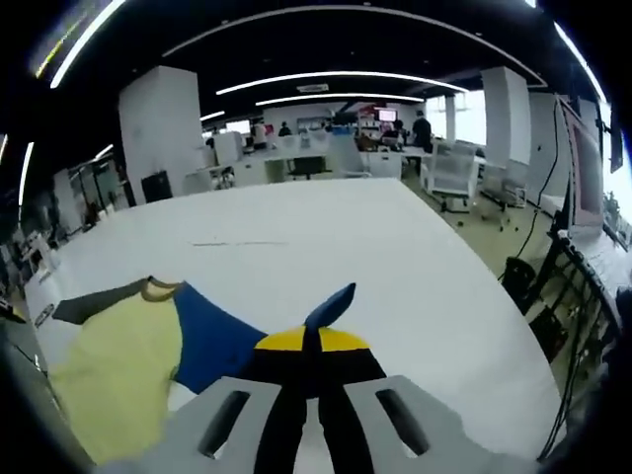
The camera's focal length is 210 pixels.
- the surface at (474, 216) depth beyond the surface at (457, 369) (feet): 6.4
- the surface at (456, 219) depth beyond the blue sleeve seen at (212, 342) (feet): 6.0
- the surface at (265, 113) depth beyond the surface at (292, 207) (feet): 16.3
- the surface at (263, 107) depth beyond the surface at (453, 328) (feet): 17.5
